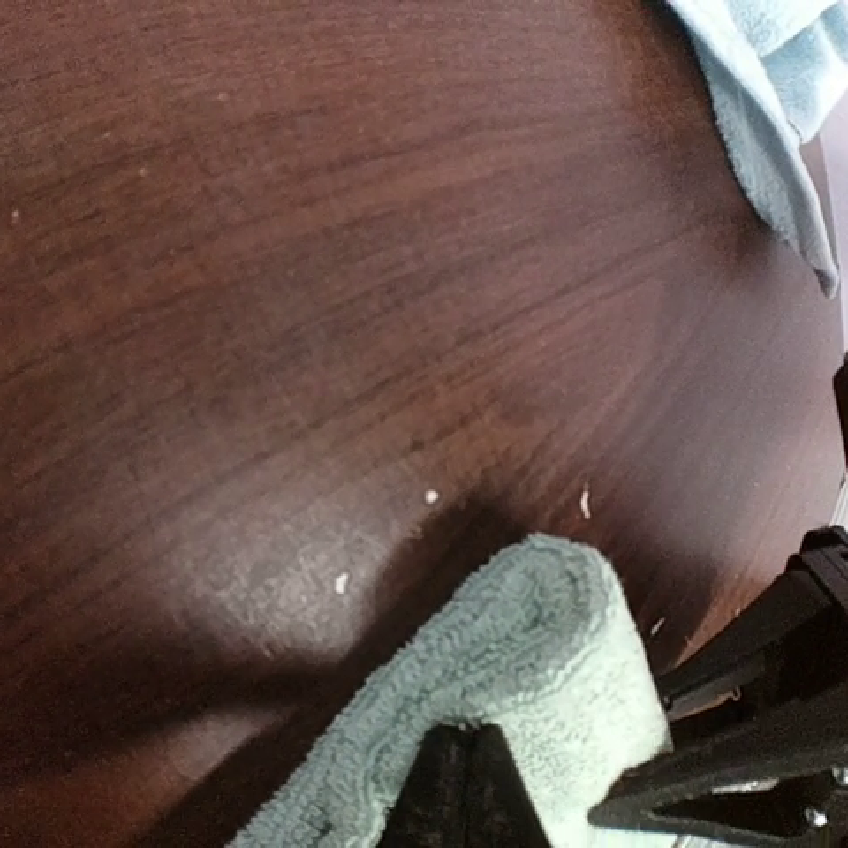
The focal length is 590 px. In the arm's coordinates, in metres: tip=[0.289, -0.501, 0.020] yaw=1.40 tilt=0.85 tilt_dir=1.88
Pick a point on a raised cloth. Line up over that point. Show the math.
Raised cloth: at (530, 645)
Going straight down, the gripper lands at: (413, 722)
Gap right in the image ≈ 0.011 m
Gap up in the image ≈ 0.018 m
Image right, in the arm's axes = (cos(yaw), sin(yaw)) = (cos(1.40), sin(1.40)) = (0.170, 0.985)
Image up, in the arm's axes = (-sin(yaw), cos(yaw)) = (-0.985, 0.170)
Move = gap right * image right + gap up * image up = 0.011 * (0.170, 0.985) + 0.018 * (-0.985, 0.170) = (-0.016, 0.014) m
Target = tip + move = (0.289, -0.501) + (-0.016, 0.014) = (0.273, -0.487) m
Distance to move = sqrt((-0.016)^2 + 0.014^2) = 0.021 m
Lined up already (within 0.02 m)? 0.021 >= 0.02, so no
